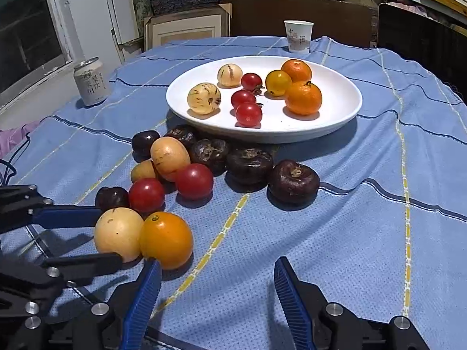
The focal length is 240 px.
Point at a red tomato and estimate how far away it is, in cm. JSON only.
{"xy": [194, 179], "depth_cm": 19.4}
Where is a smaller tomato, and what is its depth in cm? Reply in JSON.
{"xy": [249, 115], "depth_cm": 24.8}
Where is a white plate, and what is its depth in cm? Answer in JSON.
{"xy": [347, 96], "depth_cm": 27.2}
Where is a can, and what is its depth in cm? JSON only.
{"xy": [93, 85], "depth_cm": 38.4}
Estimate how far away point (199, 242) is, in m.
0.181
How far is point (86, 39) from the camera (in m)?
1.101
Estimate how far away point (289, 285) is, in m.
0.097
